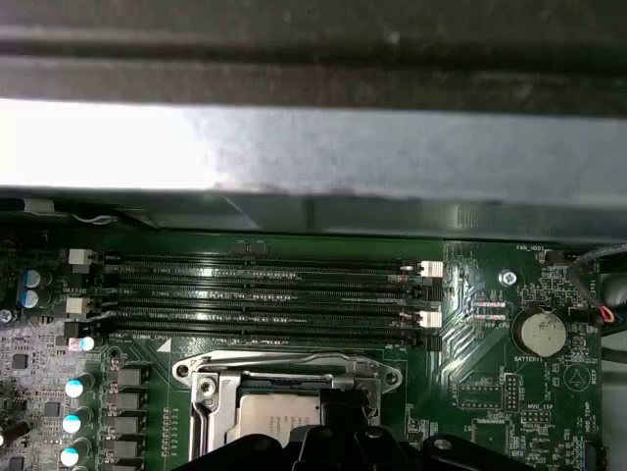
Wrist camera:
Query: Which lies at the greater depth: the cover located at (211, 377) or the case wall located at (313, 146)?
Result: the cover
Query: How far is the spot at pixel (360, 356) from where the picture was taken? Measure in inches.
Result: 6.7 in
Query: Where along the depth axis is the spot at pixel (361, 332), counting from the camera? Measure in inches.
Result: 6.8 in
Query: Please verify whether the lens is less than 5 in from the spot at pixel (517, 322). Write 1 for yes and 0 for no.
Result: 0
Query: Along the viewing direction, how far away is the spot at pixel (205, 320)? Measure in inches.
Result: 6.9 in
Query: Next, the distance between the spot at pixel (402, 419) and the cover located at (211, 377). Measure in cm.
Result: 8.7 cm
